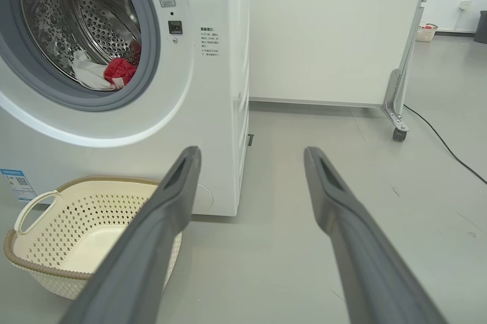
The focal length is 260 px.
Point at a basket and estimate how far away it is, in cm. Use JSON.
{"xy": [59, 249], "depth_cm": 54.4}
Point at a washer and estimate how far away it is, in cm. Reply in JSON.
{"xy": [13, 2], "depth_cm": 47.7}
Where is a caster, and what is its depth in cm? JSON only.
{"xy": [399, 135], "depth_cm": 96.2}
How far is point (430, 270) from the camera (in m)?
0.549
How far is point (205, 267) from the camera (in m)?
0.566
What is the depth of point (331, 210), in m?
0.091
